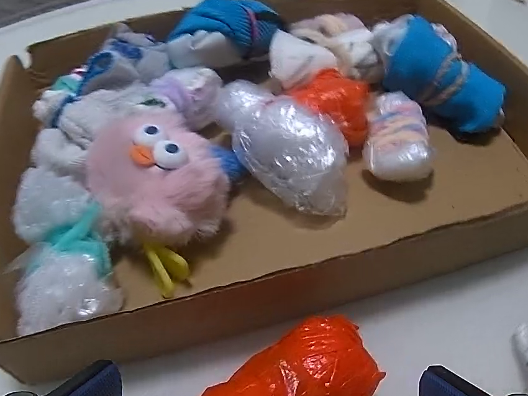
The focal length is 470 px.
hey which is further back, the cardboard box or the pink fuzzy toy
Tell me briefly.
It's the cardboard box.
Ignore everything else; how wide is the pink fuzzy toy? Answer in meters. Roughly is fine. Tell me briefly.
Looks like 0.05 m.
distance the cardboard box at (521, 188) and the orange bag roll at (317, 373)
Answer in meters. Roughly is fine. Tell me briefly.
Looks like 0.17 m.
